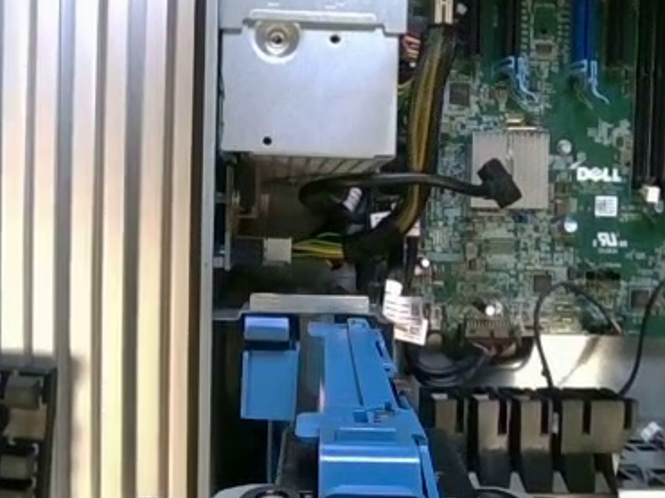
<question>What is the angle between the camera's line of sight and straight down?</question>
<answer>4 deg.</answer>
